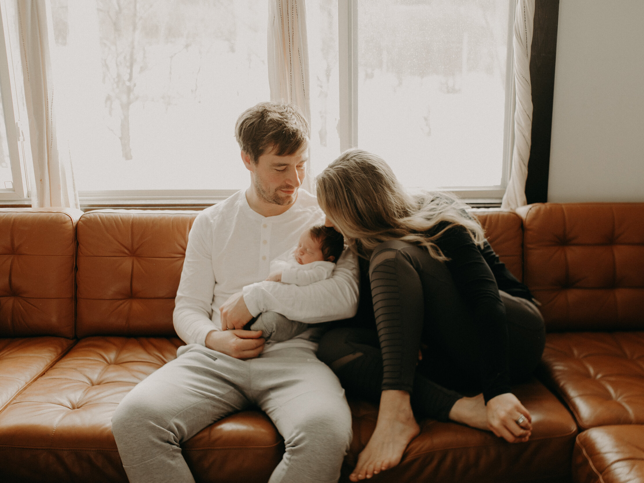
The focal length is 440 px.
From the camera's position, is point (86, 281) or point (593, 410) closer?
point (593, 410)

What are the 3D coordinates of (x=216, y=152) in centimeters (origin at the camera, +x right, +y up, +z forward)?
(-58, 49, 243)

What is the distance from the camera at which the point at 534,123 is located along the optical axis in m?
2.16

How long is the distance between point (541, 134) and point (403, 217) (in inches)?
47.2

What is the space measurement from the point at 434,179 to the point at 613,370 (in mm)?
1252

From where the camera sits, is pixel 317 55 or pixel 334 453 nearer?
pixel 334 453

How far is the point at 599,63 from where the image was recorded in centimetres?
210

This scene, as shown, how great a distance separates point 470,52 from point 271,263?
1.57 metres

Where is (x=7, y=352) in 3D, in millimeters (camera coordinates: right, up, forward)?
(-1259, -444, 1788)

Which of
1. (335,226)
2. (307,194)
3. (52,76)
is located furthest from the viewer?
(52,76)

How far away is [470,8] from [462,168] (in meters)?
0.81

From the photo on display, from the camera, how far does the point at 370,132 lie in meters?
2.36

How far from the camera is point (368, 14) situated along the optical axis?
2242mm

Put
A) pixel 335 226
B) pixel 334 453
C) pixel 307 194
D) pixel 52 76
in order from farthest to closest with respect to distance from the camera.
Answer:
pixel 52 76
pixel 307 194
pixel 335 226
pixel 334 453

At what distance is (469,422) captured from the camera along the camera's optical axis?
49.1 inches

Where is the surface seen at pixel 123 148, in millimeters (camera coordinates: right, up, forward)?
(-1093, 514, 2442)

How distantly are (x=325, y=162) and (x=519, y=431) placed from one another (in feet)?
5.23

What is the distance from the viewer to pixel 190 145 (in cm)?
243

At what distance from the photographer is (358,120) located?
7.69 ft

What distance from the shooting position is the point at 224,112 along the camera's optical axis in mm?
2381

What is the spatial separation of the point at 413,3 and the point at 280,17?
0.71 meters

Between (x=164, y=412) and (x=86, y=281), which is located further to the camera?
(x=86, y=281)

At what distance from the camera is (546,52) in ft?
6.88
